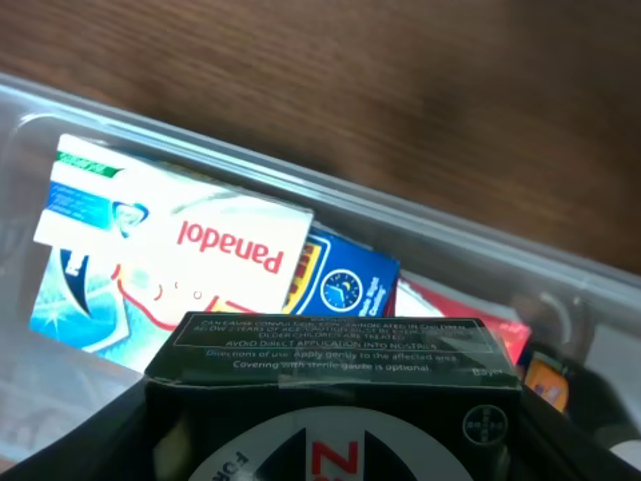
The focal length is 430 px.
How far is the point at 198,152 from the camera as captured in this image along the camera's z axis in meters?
0.25

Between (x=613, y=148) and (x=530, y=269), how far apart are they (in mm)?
83

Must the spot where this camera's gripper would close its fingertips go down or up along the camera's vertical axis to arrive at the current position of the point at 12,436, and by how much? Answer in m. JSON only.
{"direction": "down", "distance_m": 0.084}

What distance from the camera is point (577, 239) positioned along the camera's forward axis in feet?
0.80

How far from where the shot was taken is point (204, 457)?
7.2 cm

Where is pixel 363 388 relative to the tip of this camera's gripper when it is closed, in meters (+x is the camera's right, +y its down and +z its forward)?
(0.004, -0.011, -0.026)

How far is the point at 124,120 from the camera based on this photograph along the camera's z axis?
254 millimetres

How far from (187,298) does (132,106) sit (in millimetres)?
119

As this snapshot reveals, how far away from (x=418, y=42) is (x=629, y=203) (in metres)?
0.15

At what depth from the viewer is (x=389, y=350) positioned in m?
0.08

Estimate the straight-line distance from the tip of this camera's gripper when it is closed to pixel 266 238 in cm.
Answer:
10.8

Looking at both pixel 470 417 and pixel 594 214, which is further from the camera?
pixel 594 214

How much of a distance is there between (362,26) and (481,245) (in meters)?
0.14

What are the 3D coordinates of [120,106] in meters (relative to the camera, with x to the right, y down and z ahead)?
(-0.116, -0.078, 0.254)

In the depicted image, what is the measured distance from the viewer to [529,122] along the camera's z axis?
0.795ft

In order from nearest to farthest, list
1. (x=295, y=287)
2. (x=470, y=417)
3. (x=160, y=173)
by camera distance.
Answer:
1. (x=470, y=417)
2. (x=160, y=173)
3. (x=295, y=287)

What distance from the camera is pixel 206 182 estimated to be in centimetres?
19.6

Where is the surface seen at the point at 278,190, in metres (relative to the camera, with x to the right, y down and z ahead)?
(-0.024, -0.029, 0.250)

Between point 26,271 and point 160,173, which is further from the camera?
point 26,271

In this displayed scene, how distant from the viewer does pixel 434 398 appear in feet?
0.23

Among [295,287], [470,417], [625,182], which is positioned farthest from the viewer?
[625,182]

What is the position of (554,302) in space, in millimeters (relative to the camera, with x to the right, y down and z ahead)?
(135, 36, 244)

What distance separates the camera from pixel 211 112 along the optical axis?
25.1cm

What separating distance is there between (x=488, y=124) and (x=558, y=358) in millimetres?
141

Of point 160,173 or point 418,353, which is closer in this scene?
point 418,353

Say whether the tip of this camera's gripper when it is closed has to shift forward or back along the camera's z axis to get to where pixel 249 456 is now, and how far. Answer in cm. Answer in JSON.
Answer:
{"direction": "back", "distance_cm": 2.4}

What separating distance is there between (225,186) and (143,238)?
0.142 ft
